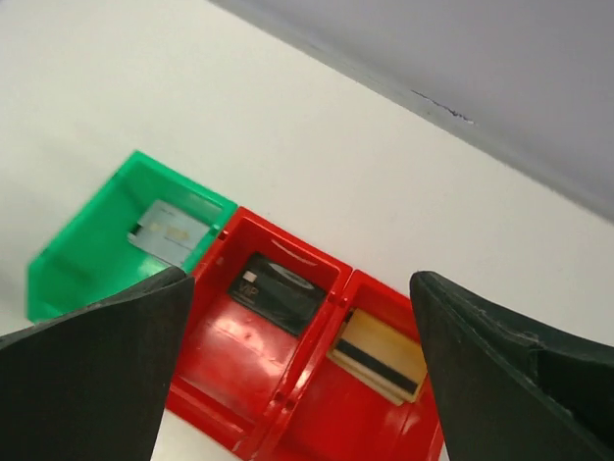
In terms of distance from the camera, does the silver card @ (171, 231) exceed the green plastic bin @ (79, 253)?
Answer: yes
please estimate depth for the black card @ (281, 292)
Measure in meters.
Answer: 0.394 meters from the camera.
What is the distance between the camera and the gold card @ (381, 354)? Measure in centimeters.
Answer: Depth: 37.5 centimeters.
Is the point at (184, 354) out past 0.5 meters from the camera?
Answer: no
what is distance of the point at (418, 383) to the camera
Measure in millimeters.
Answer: About 367 millimeters.
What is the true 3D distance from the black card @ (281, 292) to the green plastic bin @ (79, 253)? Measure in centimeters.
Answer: approx 19.3 centimeters
